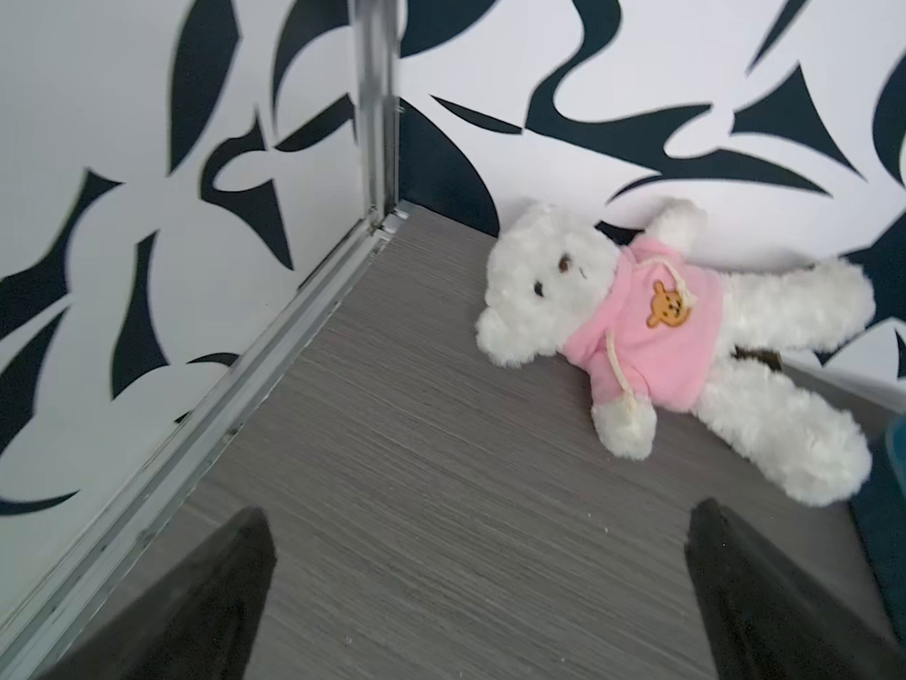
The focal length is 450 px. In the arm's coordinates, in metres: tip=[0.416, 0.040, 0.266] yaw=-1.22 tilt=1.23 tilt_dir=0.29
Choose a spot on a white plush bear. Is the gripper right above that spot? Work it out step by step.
White plush bear: at (655, 323)
Spot straight below the gripper: (404, 665)
Gap right in the image ≈ 0.168 m
Gap up in the image ≈ 0.189 m
Image right, in the arm's axes = (cos(yaw), sin(yaw)) = (cos(-1.22), sin(-1.22)) = (0.344, -0.939)
Image up, in the arm's axes = (-sin(yaw), cos(yaw)) = (0.939, 0.344)
Move = gap right × image right + gap up × image up = 0.168 × (0.344, -0.939) + 0.189 × (0.939, 0.344) = (0.235, -0.093) m
New position = tip + move = (0.416, 0.040) + (0.235, -0.093) = (0.651, -0.053) m
Length of the move = √(0.235² + (-0.093)²) = 0.253 m
Lined up (within 0.02 m)? 0.253 ≥ 0.02, so no
